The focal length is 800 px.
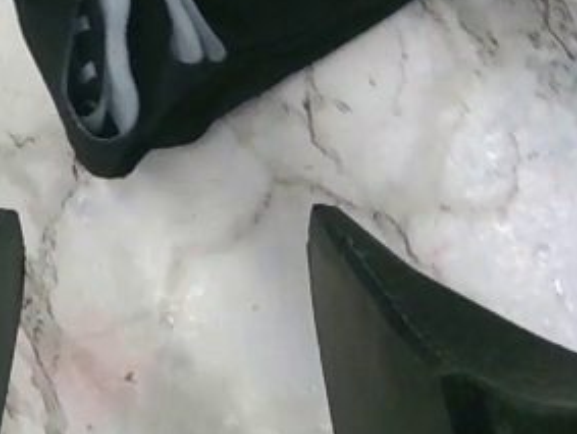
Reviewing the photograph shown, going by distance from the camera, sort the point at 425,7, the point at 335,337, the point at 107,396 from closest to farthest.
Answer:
the point at 335,337 → the point at 425,7 → the point at 107,396

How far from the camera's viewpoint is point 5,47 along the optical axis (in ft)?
0.760

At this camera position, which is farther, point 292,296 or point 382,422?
point 292,296

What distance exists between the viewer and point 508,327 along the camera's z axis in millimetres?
95

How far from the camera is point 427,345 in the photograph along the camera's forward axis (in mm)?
86

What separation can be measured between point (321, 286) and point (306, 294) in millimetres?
103

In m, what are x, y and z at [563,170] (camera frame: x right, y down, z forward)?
(0.075, -0.014, 0.231)

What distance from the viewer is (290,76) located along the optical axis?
0.229 m

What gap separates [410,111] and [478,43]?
0.086 ft

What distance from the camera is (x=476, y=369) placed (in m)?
0.079

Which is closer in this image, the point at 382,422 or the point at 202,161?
the point at 382,422

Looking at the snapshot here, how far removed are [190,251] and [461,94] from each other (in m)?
0.090

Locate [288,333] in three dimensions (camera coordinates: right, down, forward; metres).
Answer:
(-0.001, 0.034, 0.243)

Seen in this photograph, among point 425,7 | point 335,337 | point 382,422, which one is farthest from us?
point 425,7

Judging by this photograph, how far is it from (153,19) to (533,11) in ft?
0.342

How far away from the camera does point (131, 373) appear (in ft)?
0.813

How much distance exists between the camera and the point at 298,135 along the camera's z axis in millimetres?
232

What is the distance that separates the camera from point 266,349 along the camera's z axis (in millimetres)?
244

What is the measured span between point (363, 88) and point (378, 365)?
144mm

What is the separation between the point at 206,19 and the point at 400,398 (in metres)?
0.145

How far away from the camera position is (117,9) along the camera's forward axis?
0.635 ft

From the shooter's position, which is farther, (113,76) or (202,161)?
(202,161)

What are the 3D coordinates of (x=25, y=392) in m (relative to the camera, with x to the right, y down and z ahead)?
(-0.083, 0.055, 0.251)
